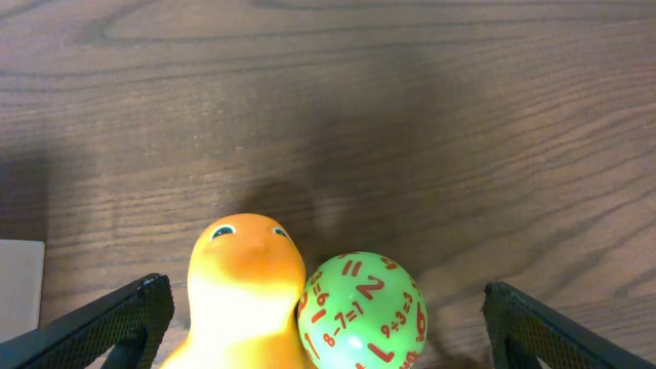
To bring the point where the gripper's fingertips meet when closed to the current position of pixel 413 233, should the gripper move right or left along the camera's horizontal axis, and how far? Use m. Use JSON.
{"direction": "right", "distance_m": 0.058}

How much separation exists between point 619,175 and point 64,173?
38.5 cm

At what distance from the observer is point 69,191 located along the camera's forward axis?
228 mm

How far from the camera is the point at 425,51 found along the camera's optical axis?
25.1 centimetres

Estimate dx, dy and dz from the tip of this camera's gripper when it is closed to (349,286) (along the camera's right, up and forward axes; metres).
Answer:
(0.011, -0.013, 0.059)

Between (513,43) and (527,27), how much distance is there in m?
0.020

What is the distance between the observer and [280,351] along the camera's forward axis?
16.2 centimetres

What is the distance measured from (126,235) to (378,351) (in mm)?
178

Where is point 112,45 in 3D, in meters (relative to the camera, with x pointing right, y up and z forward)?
(-0.165, 0.107, 0.256)

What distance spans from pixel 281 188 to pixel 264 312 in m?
0.091

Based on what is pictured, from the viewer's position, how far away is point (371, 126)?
0.237 m

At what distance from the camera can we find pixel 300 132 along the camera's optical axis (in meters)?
0.237

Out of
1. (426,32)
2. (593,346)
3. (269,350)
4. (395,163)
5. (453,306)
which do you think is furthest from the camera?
(426,32)

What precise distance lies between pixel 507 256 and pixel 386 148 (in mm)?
106

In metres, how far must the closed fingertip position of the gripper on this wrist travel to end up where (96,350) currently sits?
0.054

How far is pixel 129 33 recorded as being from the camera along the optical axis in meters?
0.259

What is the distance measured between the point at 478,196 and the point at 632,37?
181 mm

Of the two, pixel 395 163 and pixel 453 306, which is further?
pixel 395 163

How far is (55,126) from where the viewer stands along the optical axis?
9.46 inches

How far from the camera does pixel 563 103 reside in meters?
0.239

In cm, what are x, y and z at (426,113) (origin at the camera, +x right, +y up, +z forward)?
(7.3, 5.0, 23.9)

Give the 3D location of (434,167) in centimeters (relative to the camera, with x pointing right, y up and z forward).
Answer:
(7.5, 1.1, 22.9)

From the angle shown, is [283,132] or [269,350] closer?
[269,350]

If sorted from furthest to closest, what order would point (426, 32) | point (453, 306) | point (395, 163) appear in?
1. point (426, 32)
2. point (395, 163)
3. point (453, 306)

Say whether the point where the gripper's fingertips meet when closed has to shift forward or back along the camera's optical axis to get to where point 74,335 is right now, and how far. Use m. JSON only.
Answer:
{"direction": "back", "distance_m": 0.031}

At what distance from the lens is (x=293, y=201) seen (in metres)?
0.224

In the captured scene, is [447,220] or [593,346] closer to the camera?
[593,346]
